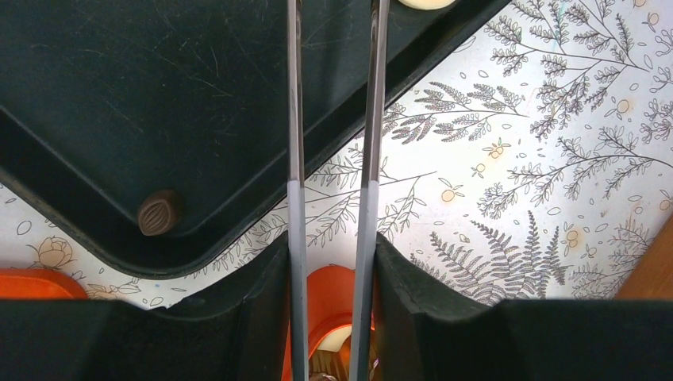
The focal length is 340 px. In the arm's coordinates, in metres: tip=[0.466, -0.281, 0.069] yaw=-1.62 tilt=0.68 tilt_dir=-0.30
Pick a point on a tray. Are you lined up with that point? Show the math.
Tray: pixel (144, 97)
Spot straight below the gripper: (314, 203)
Gap right in the image ≈ -0.089 m
Gap up in the image ≈ 0.062 m
Image right, in the arm's axes = (cos(yaw), sin(yaw)) = (cos(-1.62), sin(-1.62)) = (-0.049, -0.999)
Image up, in the arm's axes = (-sin(yaw), cos(yaw)) = (0.999, -0.049)
Move = gap right · image right + gap up · image up = -0.089 · (-0.049, -0.999) + 0.062 · (0.999, -0.049) = (0.066, 0.086) m
New position = tip + move = (0.466, -0.281) + (0.066, 0.086) = (0.532, -0.195) m
Length of the move = √(0.066² + 0.086²) = 0.108 m
Lined up (within 0.02 m)? 0.108 ≥ 0.02, so no
